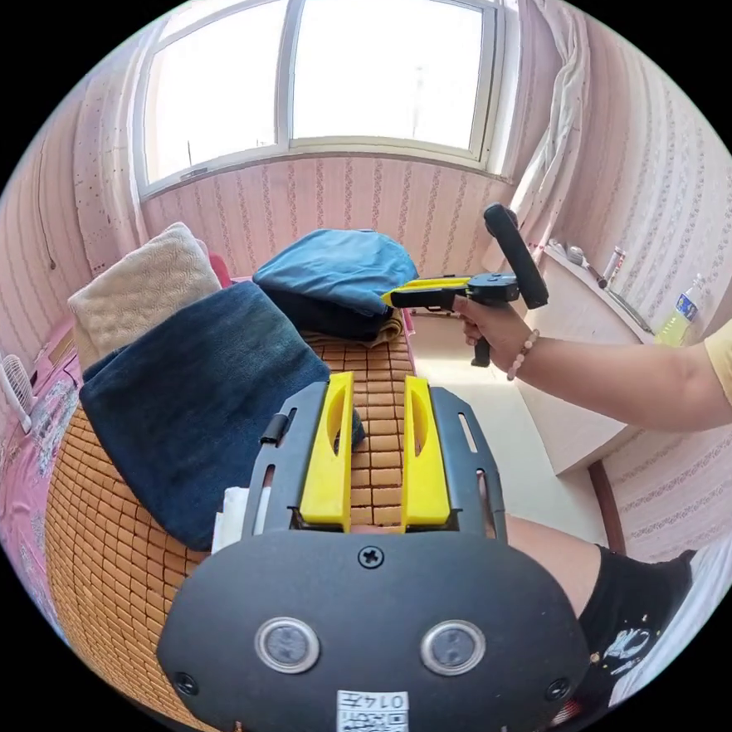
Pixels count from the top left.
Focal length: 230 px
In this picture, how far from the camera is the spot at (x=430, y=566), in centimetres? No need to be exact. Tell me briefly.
The spot at (x=430, y=566) has a depth from the camera of 4 cm.
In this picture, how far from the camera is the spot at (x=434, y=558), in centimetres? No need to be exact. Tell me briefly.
The spot at (x=434, y=558) has a depth from the camera of 4 cm.
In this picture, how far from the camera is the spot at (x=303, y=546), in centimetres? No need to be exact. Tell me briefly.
The spot at (x=303, y=546) has a depth from the camera of 5 cm.
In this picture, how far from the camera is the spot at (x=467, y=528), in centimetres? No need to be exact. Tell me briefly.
The spot at (x=467, y=528) has a depth from the camera of 5 cm.
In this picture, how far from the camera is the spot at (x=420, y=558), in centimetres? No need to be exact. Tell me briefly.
The spot at (x=420, y=558) has a depth from the camera of 4 cm.
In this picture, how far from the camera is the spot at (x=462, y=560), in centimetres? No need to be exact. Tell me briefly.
The spot at (x=462, y=560) has a depth from the camera of 4 cm.
